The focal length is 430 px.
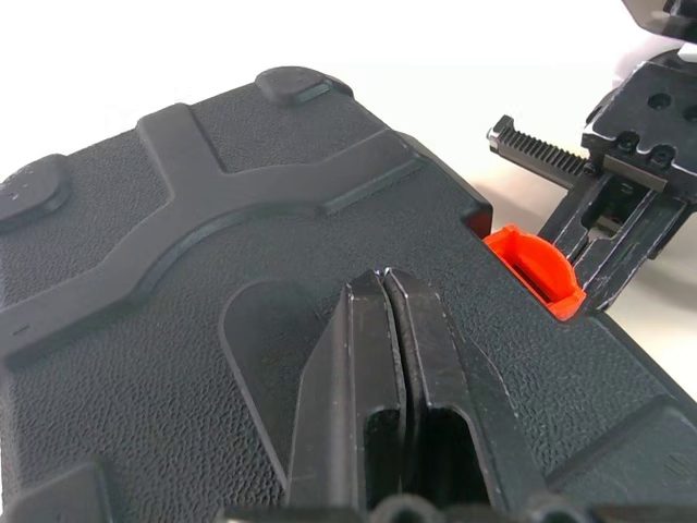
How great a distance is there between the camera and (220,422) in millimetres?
90

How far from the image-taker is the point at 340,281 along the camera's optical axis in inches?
4.34

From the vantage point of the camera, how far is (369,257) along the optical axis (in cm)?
11.5

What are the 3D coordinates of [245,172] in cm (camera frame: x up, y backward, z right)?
(2.9, -13.8, -3.2)

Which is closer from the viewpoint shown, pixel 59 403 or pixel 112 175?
pixel 59 403

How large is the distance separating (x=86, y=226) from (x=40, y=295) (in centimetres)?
2.6

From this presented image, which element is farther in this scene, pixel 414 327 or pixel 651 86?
pixel 651 86

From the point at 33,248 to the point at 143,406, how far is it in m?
0.071

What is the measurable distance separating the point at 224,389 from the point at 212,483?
0.019m

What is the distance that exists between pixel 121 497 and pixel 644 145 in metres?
0.156

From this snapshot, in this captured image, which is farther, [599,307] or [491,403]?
[599,307]

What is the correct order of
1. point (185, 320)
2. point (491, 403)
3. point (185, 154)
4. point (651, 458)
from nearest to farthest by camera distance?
point (491, 403), point (651, 458), point (185, 320), point (185, 154)

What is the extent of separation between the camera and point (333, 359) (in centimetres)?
6.5

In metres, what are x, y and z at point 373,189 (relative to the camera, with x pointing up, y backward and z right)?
(0.023, -0.131, 0.008)

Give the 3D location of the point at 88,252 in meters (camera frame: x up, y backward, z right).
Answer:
(0.003, -0.124, -0.075)

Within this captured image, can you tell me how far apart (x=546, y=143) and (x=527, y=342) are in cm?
9.4

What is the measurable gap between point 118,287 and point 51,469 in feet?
0.145

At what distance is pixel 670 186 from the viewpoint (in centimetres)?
11.8

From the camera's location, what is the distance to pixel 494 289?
10.8 centimetres

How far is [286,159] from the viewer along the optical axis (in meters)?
0.142

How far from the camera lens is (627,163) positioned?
4.82 inches

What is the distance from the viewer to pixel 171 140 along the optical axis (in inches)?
6.05

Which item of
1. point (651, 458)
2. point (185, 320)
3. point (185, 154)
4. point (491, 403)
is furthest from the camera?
point (185, 154)
